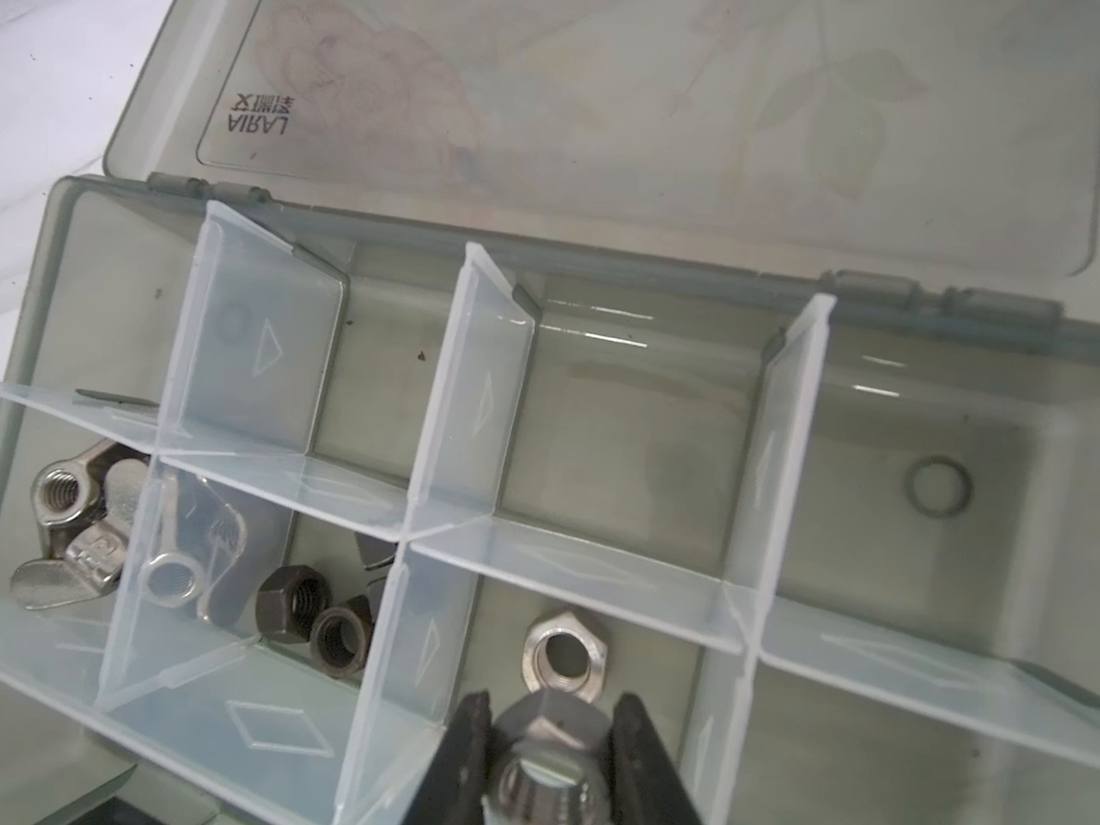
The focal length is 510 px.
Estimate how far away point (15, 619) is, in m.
0.156
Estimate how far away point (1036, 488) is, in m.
0.128
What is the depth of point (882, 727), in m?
0.133
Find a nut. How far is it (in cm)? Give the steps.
Pixel: (567, 648)
Opposite edges: (524, 644), (606, 659)
Apparent span = sqrt((606 - 524)**2 + (659 - 644)**2) = 83 px
Actual span ~ 2.5 cm
Depth = focal length * actual span / apparent span = 510 * 2.5 / 83 = 15.4 cm
